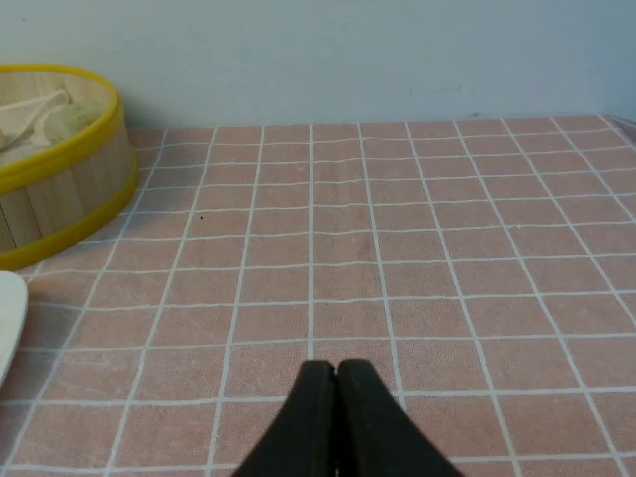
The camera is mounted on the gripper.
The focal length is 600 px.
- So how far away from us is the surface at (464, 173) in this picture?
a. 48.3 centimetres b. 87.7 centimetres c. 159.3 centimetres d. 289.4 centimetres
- a
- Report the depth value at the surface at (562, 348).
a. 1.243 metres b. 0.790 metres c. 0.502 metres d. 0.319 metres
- d
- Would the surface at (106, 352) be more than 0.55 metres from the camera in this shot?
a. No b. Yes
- a
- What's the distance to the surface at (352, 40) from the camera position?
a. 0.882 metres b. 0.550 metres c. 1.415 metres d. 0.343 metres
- b
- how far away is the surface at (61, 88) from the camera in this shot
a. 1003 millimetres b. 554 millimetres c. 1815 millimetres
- b
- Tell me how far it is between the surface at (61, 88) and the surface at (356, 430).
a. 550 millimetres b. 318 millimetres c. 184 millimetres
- a
